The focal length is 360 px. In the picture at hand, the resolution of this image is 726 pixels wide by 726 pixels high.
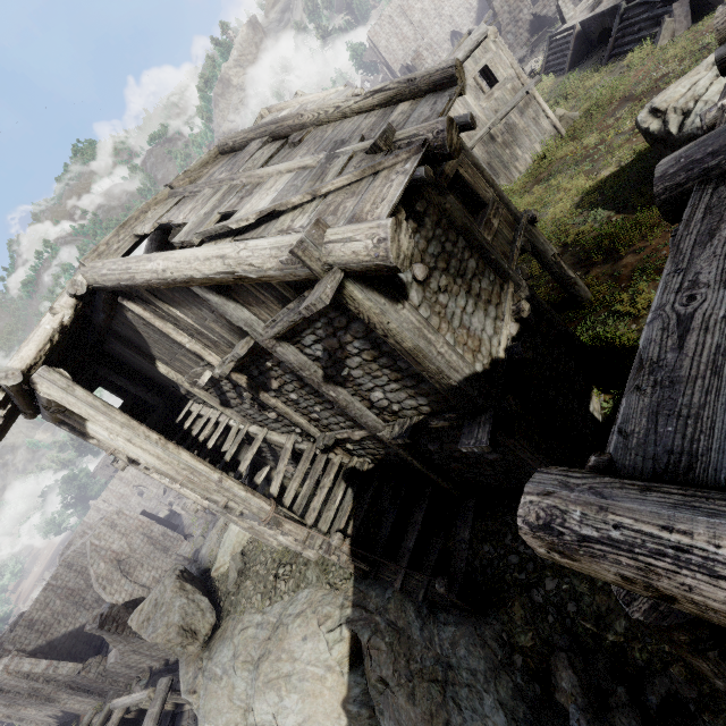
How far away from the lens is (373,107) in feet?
23.2

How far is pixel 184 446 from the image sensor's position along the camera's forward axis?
1036 cm

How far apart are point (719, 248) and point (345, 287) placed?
3253 mm

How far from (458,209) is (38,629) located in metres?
47.0

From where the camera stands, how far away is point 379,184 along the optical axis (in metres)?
4.85

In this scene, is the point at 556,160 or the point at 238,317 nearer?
the point at 238,317

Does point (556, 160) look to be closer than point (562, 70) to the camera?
Yes

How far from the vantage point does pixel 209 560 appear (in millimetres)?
16688

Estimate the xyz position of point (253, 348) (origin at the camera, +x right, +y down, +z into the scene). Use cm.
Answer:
(-200, -26, 664)

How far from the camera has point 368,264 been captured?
13.0ft

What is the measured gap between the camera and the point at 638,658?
4961 mm

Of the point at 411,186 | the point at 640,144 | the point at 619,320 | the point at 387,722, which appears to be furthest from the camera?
the point at 640,144

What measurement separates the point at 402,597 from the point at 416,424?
4517 millimetres

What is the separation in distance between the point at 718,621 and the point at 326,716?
429 inches

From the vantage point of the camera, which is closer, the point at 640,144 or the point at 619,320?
the point at 619,320

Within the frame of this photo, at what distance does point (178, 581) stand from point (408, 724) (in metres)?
10.8

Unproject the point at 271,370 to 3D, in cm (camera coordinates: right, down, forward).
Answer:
(-186, 15, 739)

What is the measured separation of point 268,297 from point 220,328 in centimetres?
187

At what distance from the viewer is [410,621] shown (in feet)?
25.1

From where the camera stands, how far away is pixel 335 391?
21.7 feet

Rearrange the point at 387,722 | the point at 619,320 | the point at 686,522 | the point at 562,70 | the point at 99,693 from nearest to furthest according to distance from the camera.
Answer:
1. the point at 686,522
2. the point at 387,722
3. the point at 619,320
4. the point at 562,70
5. the point at 99,693

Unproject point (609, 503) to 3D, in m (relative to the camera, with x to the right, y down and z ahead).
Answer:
(0.90, 0.51, 1.33)

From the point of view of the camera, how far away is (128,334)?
876 centimetres
